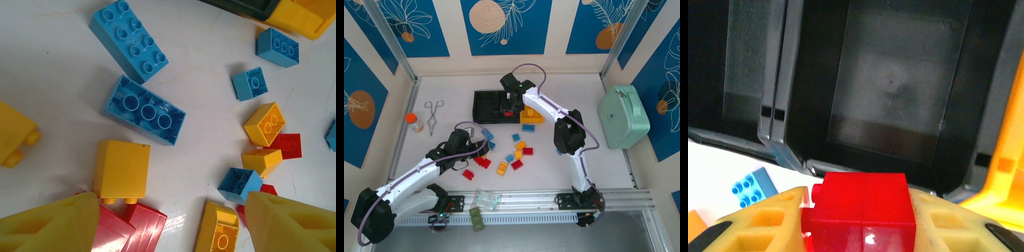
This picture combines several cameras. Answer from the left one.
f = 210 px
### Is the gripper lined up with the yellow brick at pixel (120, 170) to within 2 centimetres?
no

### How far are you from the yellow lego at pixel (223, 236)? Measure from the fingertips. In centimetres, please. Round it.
Measured at the fingertips, my distance to the yellow lego at pixel (223, 236) is 13 centimetres.

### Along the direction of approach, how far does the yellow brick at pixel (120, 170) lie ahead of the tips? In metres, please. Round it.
Projected onto the approach axis, the distance from the fingertips to the yellow brick at pixel (120, 170) comes to 0.04 metres.

